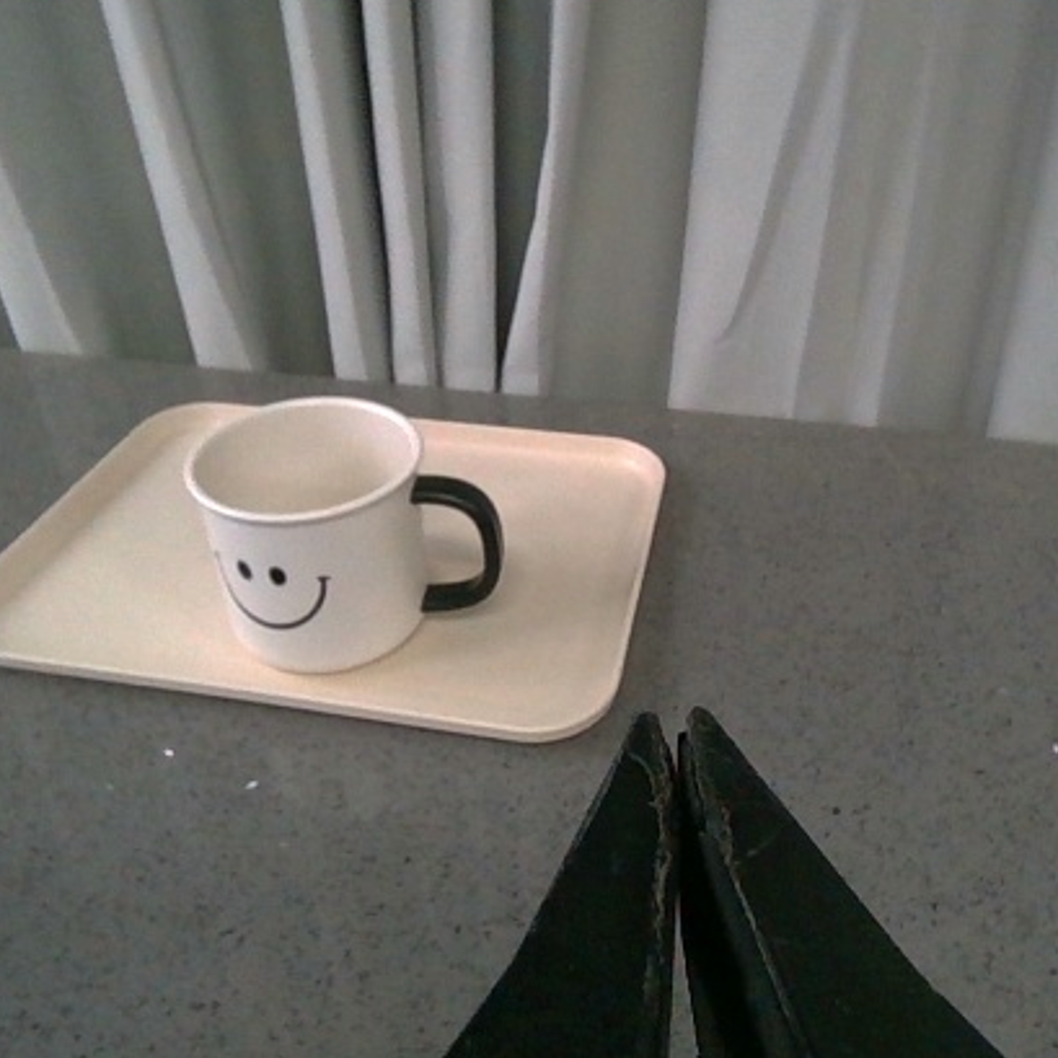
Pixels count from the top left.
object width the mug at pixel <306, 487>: 103 mm
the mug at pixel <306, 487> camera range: 466 mm
